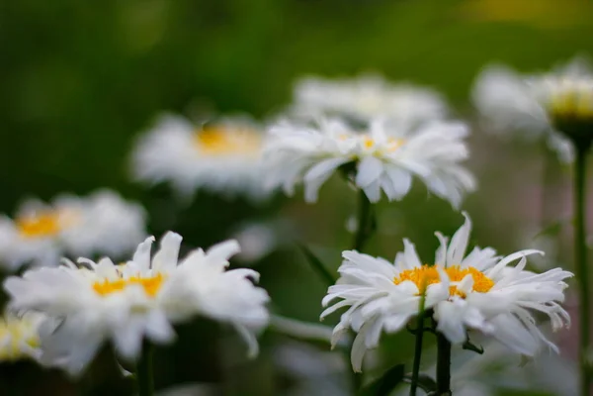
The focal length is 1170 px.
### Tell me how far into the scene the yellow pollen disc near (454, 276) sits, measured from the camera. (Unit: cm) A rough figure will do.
37

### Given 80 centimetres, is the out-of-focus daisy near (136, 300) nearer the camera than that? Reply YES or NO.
YES

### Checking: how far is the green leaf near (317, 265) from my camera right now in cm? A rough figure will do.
42

